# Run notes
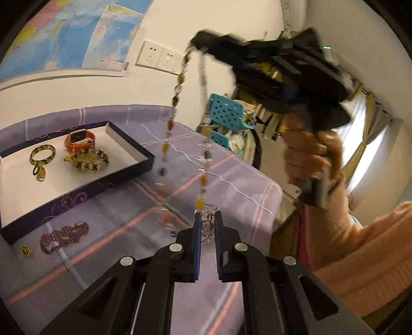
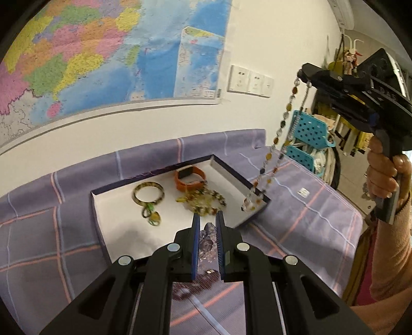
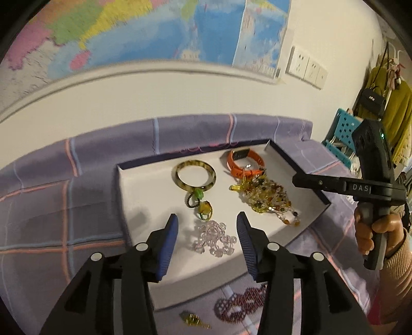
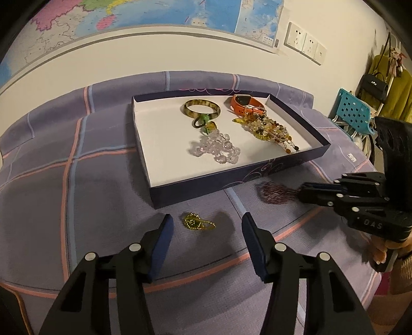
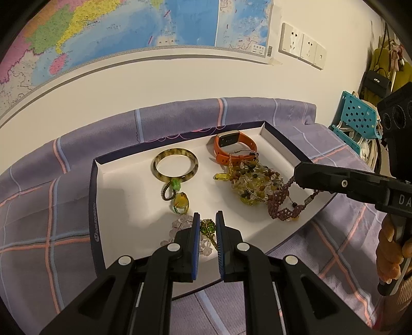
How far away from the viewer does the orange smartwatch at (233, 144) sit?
0.257 meters
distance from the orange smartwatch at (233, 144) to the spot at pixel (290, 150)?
0.102 meters
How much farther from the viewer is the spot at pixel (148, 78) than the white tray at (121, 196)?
0.044 meters
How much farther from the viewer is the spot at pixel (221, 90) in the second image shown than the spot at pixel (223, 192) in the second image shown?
0.074 meters
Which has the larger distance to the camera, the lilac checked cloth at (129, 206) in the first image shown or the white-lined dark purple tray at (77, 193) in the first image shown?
The lilac checked cloth
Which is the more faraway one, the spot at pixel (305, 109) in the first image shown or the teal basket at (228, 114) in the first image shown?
The teal basket at (228, 114) in the first image shown
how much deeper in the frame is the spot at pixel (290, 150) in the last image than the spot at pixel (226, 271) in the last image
0.175 meters
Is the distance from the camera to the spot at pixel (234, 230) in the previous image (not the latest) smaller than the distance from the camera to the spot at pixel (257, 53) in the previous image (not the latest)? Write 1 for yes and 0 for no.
1
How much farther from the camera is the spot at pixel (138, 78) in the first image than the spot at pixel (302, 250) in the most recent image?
0.258 meters
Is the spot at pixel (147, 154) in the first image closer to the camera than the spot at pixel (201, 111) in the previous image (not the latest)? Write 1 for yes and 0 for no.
0
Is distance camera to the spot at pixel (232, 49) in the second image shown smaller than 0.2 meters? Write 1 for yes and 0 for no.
0
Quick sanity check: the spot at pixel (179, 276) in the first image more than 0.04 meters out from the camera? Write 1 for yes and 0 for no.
1
